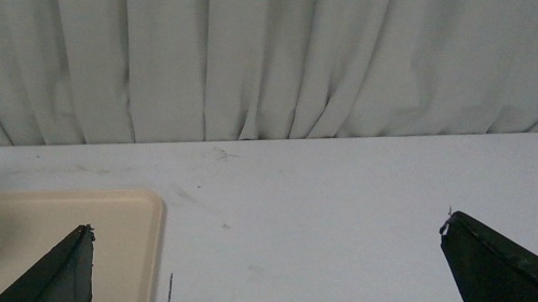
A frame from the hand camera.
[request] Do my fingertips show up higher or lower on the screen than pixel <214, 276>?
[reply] higher
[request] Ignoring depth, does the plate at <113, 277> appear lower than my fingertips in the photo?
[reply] yes
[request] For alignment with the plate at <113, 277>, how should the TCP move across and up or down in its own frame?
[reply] left: 10.8 cm; down: 25.9 cm
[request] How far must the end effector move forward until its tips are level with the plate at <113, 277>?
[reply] 21.1 cm
